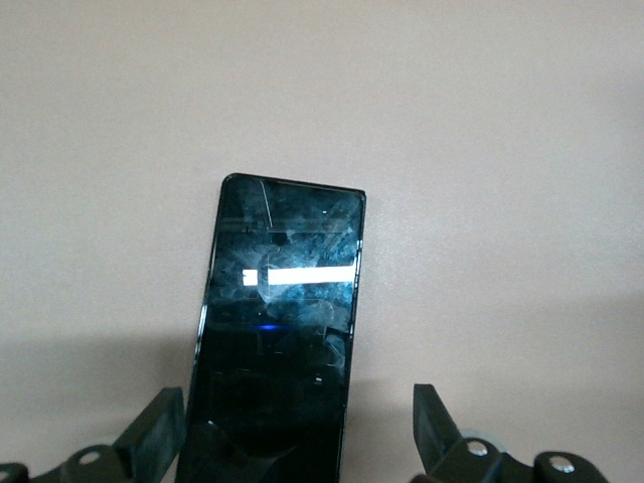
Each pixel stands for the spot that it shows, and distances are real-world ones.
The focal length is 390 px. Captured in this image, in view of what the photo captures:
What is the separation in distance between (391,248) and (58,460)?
0.592 feet

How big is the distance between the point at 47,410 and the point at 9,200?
0.098 meters

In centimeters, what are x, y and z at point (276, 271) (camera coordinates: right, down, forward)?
(-2.2, 1.1, 17.7)

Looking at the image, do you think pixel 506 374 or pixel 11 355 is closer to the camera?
pixel 11 355

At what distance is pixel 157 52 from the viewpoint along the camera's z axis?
7.87 inches

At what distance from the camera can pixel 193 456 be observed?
0.522ft

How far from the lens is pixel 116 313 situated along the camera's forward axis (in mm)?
181

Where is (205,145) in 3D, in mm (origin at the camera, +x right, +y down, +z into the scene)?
(-60, -51, 197)

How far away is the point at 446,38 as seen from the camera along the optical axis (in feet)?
0.734

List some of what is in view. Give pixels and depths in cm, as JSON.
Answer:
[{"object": "slab phone", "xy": [283, 322], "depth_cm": 17.4}]

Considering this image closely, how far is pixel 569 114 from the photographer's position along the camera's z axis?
22.8cm

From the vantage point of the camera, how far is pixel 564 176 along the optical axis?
0.222m

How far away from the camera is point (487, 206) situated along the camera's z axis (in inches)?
8.40

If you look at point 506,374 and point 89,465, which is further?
point 506,374

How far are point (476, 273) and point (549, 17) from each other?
6.54 inches

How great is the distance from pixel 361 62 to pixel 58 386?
220 mm

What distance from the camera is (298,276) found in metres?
0.178

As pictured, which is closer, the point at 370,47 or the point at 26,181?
the point at 26,181
